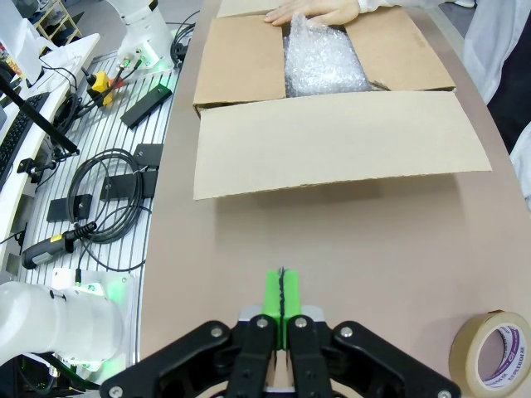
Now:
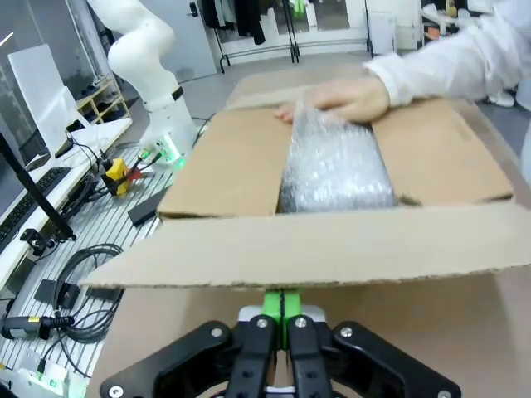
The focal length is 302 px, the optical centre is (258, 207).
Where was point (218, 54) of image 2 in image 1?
out of view
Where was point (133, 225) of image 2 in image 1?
[128, 129]
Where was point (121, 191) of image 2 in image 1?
[107, 101]
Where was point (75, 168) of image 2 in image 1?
[54, 91]
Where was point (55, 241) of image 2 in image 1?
[56, 161]
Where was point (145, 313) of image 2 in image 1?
[183, 190]
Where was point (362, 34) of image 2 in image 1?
out of view
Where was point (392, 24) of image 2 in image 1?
out of view
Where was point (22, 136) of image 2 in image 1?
out of view
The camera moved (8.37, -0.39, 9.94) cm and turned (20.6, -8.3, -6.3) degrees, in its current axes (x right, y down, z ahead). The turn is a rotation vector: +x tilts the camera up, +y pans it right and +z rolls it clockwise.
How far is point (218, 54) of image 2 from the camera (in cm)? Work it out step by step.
Match in image 1: out of view, so can't triangulate
Depth ≈ 355.8 cm
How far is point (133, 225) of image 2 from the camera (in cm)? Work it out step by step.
Match in image 1: (128, 129)
Lens distortion: too large to triangulate
Depth ≈ 67.8 cm
